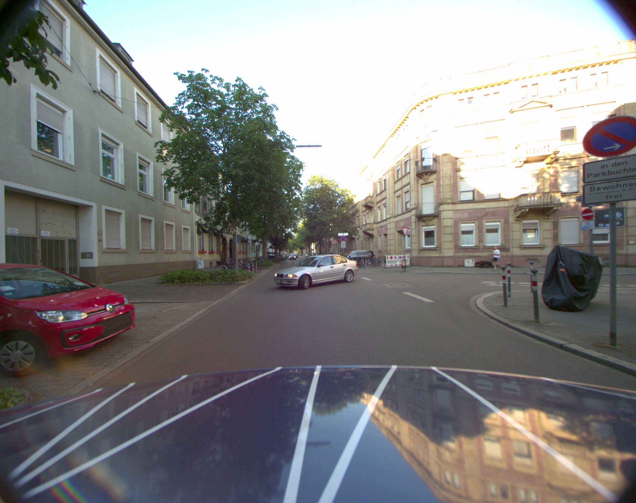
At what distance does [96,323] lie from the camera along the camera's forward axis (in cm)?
357

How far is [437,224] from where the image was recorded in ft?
59.2

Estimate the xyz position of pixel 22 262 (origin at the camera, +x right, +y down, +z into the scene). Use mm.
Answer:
(-10761, 305, 8113)

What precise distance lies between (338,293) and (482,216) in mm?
15044

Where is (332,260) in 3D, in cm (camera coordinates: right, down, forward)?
(64, 29, 1051)

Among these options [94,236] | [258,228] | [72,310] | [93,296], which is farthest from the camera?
[258,228]

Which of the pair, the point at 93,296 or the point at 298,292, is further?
the point at 298,292

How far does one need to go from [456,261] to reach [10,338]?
2082 centimetres

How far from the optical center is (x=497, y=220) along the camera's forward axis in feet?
55.4

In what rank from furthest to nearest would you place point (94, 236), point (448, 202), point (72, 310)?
point (448, 202) > point (94, 236) > point (72, 310)

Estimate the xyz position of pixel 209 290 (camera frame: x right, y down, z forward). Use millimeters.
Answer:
(-5078, 1690, 10362)

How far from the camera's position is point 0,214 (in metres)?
7.03

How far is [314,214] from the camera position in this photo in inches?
1326

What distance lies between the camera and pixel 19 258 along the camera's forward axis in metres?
8.01

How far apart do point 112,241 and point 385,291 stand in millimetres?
13738

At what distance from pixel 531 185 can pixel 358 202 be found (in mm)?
23203

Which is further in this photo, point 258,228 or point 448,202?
point 258,228

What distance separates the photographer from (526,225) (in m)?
16.3

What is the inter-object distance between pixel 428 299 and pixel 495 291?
355cm

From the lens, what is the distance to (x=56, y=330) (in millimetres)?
3095

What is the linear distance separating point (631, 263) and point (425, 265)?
12189 millimetres

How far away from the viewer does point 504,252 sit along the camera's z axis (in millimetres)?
16744

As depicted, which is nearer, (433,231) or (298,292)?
(298,292)
